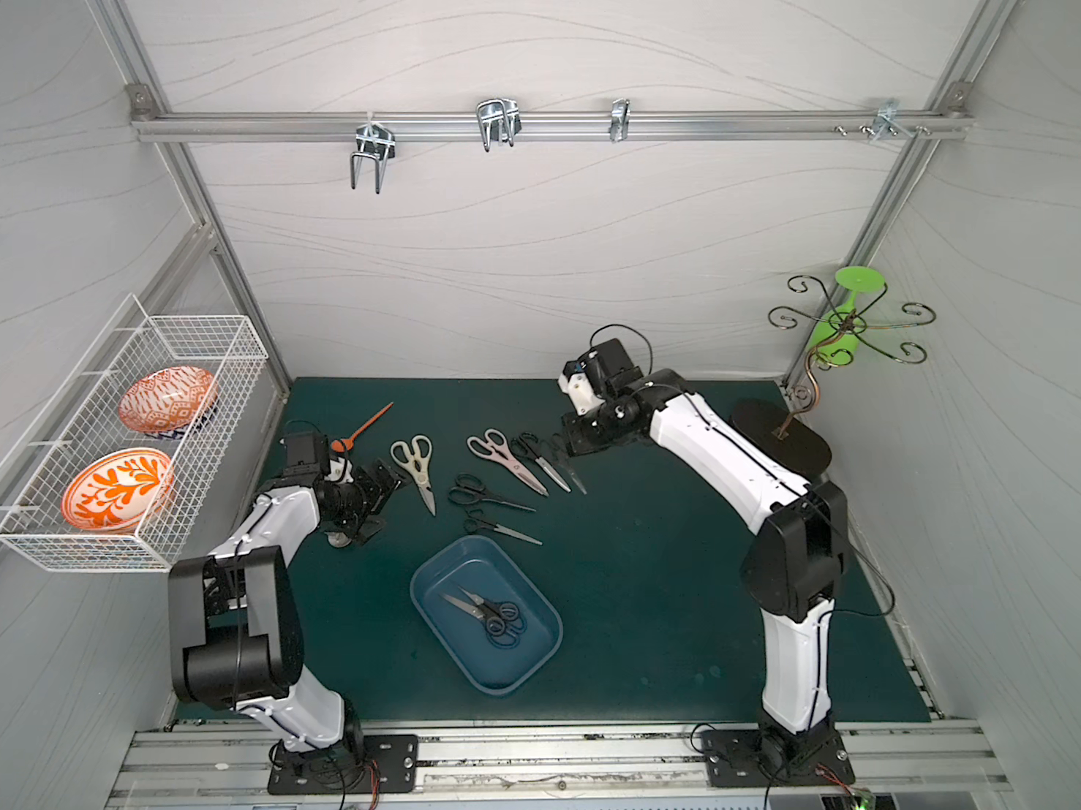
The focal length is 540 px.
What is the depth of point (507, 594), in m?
0.906
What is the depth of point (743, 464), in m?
0.574
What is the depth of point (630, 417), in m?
0.657
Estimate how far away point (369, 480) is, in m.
0.835
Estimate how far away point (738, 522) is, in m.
0.575
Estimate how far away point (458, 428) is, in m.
1.147
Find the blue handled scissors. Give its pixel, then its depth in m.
(513, 633), 0.861 m
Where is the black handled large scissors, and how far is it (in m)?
(494, 615), 0.873 m
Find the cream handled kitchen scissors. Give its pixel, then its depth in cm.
(415, 455), 109.5 cm
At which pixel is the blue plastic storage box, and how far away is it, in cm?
(476, 564), 94.2 cm
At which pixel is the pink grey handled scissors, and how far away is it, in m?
(492, 444), 1.117 m
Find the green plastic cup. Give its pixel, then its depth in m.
(836, 337), 0.898 m
